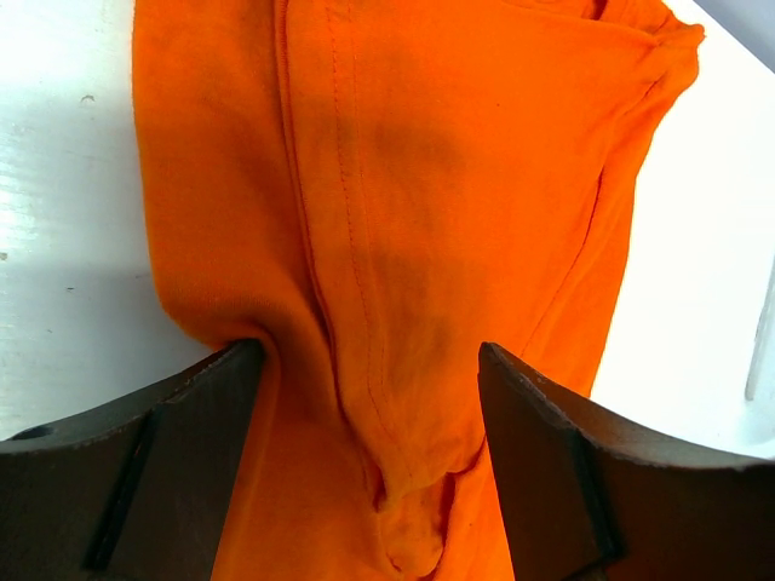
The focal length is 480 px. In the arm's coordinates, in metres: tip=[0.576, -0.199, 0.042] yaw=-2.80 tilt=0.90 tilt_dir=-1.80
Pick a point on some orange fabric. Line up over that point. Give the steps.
Orange fabric: pixel (389, 184)
Going straight down, the gripper lands at: (350, 342)
Error right in the image ≈ 0.017 m
Error up in the image ≈ 0.052 m
Image right, in the arm's axes = (cos(yaw), sin(yaw)) = (cos(-2.80), sin(-2.80)) = (-0.942, -0.335)
Image up, in the arm's axes = (-sin(yaw), cos(yaw)) = (0.335, -0.942)
Move = error right · image right + error up · image up = 0.017 · (-0.942, -0.335) + 0.052 · (0.335, -0.942) = (0.001, -0.055) m
Target = tip + move = (0.576, -0.199) + (0.001, -0.055) = (0.577, -0.254) m
Length of the move = √(0.001² + (-0.055)²) = 0.055 m
Already lined up (within 0.02 m)? 0.055 ≥ 0.02, so no
